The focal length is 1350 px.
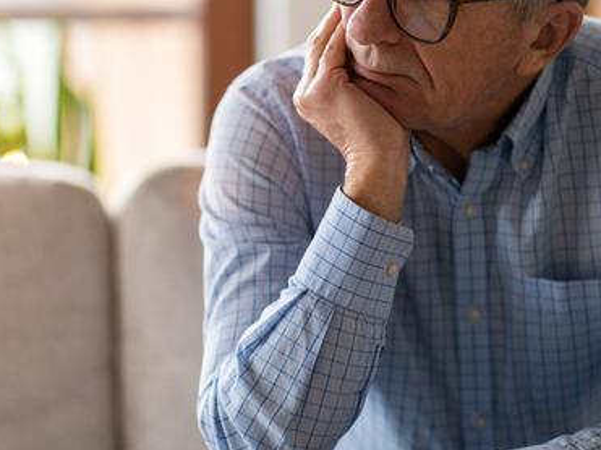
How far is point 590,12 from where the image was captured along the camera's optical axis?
2736 mm

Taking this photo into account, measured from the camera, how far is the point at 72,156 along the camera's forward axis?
2.58m

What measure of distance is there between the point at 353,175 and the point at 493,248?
227 millimetres

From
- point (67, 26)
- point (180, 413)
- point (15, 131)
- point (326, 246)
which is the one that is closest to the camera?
point (326, 246)

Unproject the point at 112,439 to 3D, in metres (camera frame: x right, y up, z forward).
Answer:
(-0.24, -0.27, 1.72)

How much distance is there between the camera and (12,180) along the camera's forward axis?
1705 millimetres

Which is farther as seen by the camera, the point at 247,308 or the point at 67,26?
the point at 67,26

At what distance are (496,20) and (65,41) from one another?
6.14 ft

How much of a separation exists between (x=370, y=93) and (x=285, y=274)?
8.1 inches

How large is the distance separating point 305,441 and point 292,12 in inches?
60.0

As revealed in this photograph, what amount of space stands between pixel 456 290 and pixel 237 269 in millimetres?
251

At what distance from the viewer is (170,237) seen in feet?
5.58

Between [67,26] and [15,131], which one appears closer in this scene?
[15,131]

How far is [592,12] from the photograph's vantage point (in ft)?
8.96

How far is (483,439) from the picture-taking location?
58.9 inches

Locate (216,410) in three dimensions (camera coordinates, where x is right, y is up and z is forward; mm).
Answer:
(-84, -184, 1342)

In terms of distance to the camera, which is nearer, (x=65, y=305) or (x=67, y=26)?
(x=65, y=305)

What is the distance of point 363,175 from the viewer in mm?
1327

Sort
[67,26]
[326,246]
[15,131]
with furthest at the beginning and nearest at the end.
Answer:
[67,26] → [15,131] → [326,246]

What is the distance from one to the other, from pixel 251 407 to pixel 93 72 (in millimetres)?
2034

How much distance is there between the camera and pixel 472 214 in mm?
1460

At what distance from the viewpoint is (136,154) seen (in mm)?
3278

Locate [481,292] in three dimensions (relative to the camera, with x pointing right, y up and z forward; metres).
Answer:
(0.20, -0.07, 1.47)
